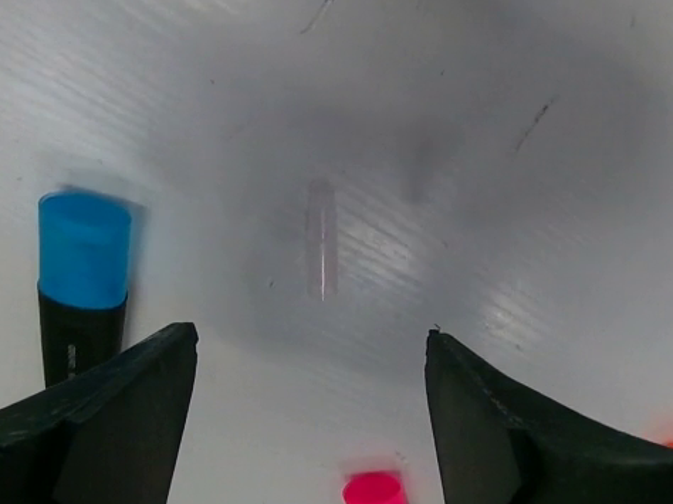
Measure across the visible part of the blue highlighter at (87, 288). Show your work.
Real span ≈ 2.7 cm
Opposite edges: (39, 288), (127, 288)
Apparent span = 127 − 39 = 88 px
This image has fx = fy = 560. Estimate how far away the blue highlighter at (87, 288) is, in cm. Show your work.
Distance = focal length × real span / apparent span = 560 × 2.7 / 88 = 17.2 cm
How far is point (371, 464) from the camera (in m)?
0.249
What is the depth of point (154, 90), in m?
0.150
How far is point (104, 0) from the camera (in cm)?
13.7
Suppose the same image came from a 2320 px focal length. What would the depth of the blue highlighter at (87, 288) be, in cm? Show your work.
Distance = focal length × real span / apparent span = 2320 × 2.7 / 88 = 71.2 cm
